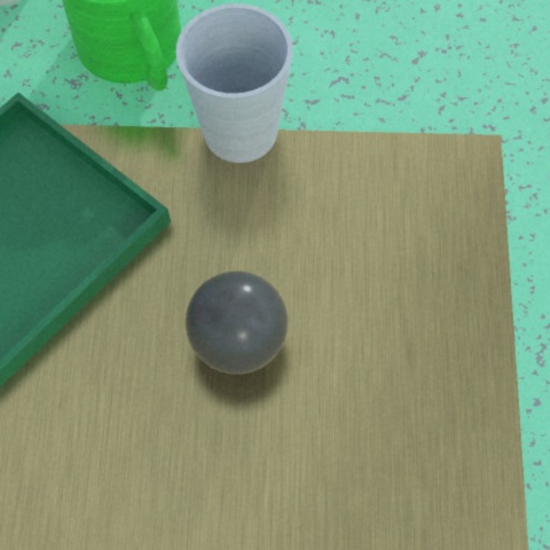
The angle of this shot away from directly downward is 26 degrees.
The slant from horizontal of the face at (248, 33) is 83 degrees.
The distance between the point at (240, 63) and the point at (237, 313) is 18.1 centimetres.
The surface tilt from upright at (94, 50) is 0 degrees.
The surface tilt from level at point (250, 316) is 25 degrees.
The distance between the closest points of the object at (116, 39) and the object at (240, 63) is 1.7 centimetres.
